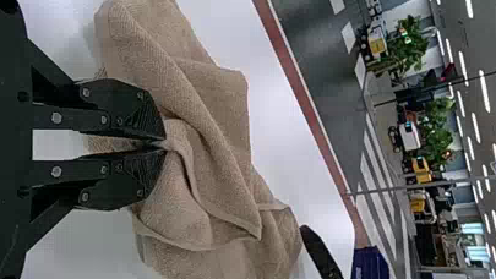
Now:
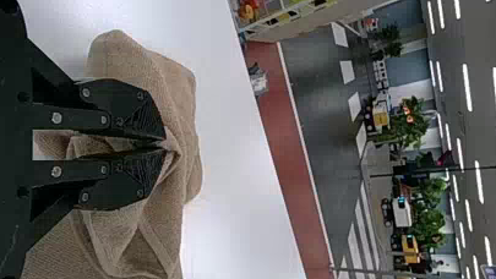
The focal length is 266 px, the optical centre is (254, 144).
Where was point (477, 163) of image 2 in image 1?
[481, 71]
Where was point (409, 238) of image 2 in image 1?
[419, 159]
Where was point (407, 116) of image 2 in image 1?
[404, 38]
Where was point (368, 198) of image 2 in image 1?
[374, 128]
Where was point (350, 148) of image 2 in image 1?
[351, 82]
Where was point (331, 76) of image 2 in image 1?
[320, 6]
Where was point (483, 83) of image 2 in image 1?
out of view
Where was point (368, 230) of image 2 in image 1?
[378, 158]
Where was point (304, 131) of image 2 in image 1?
[301, 67]
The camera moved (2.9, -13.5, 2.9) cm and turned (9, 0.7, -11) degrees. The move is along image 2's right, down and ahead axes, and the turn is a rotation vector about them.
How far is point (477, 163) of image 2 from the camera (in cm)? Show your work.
Match in image 1: (481, 71)
Lens distortion: small
Corrected for the turn = (481, 71) rotated by (-9, -0.7, 11) degrees = (477, 157)
Shift in y = 157 - 163 = -6 px, too small to triangulate
Estimated depth ≈ 729.1 cm
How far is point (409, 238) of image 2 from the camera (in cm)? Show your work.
Match in image 1: (419, 159)
Lens distortion: small
Corrected for the turn = (419, 159) rotated by (-9, -0.7, 11) degrees = (409, 233)
Shift in y = 233 - 238 = -5 px, too small to triangulate
Estimated depth ≈ 818.7 cm
